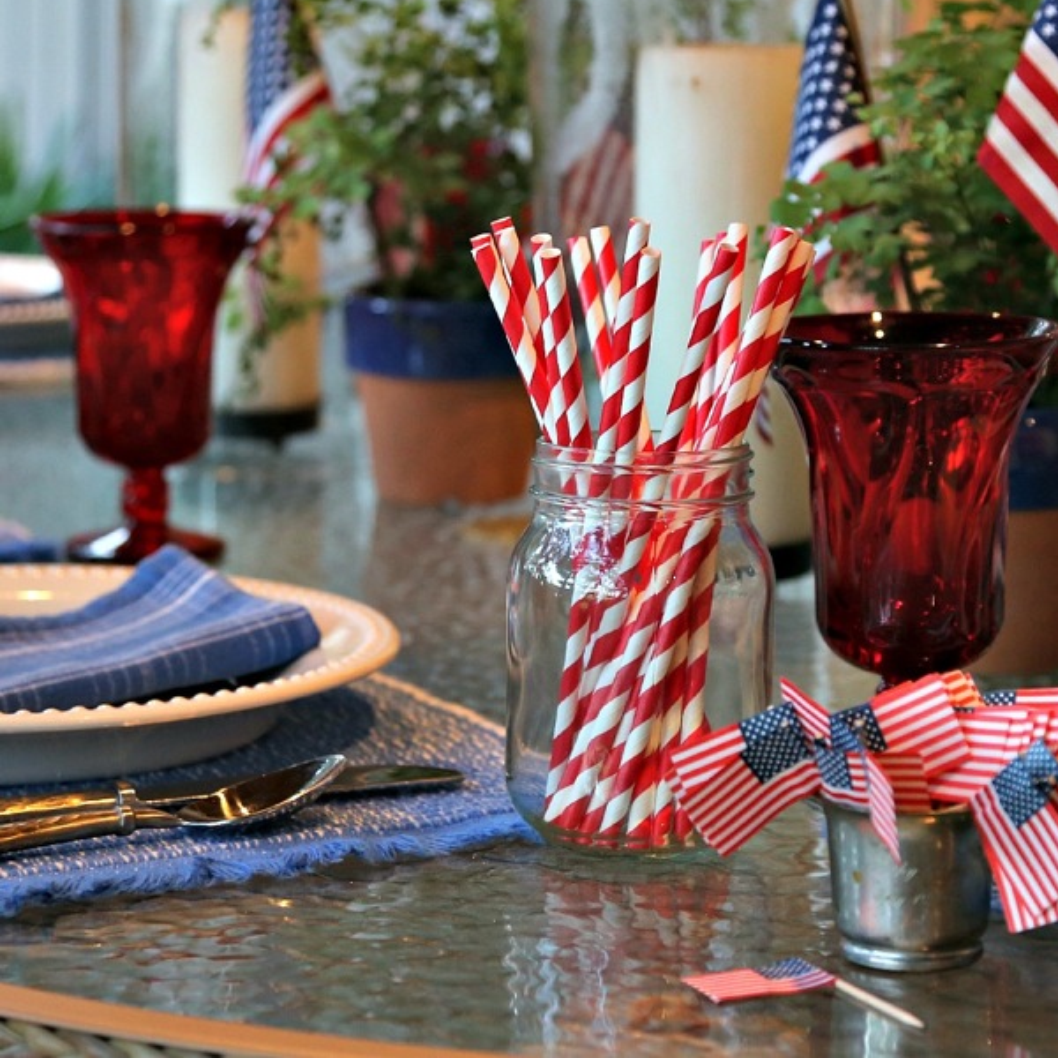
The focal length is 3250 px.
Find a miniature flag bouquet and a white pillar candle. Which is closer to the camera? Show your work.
Miniature flag bouquet: at (919, 778), depth ≈ 92.4 cm
White pillar candle: at (699, 200), depth ≈ 146.4 cm
Compare the depths: 92.4 < 146.4
Closer: miniature flag bouquet
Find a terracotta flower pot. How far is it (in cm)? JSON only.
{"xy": [1057, 533], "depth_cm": 126.1}
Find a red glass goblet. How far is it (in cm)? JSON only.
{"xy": [910, 475], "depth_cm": 101.7}
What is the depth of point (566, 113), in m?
1.59
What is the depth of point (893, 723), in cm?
91.8
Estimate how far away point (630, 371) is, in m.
1.02
